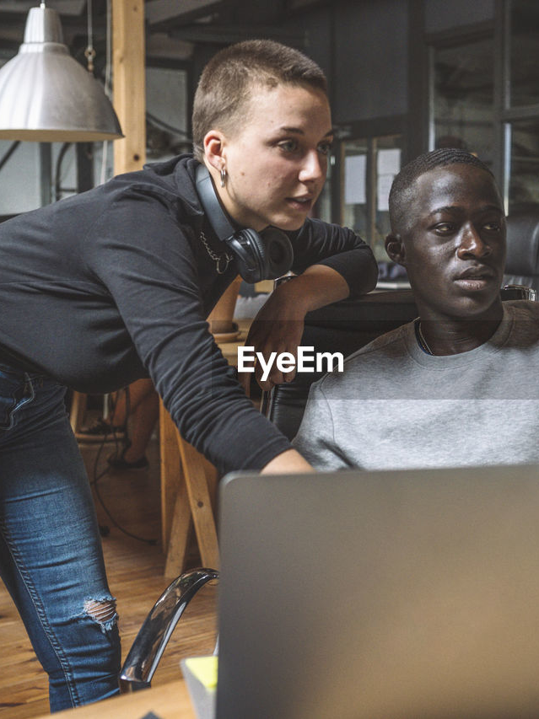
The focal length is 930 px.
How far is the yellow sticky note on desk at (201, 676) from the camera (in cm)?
68.8
